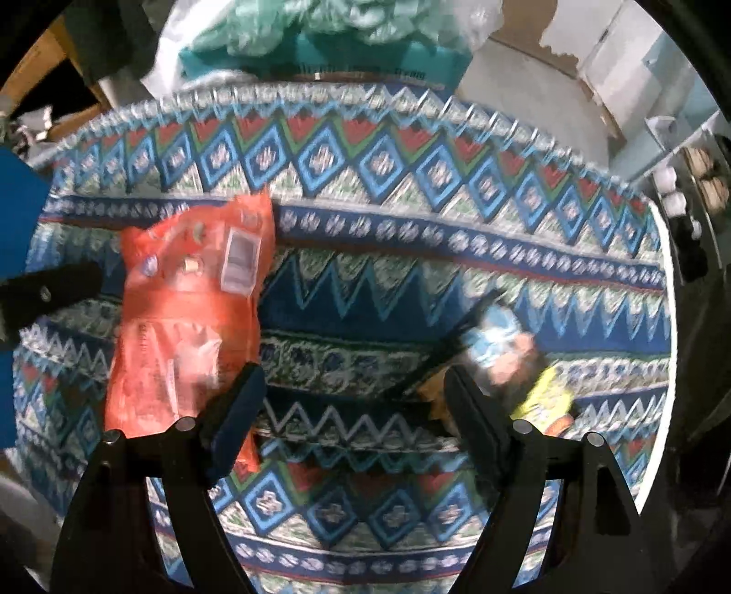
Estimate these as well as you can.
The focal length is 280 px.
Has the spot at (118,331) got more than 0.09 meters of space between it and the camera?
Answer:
Yes.
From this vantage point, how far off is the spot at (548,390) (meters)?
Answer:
Looks like 0.115 meters.
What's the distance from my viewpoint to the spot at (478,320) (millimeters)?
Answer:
Depth: 141 millimeters.
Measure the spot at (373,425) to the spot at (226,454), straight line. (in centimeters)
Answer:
roughly 8.8 centimeters
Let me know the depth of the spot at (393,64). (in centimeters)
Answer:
It's about 23.5 centimeters away.
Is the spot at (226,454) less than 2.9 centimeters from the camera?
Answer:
No.
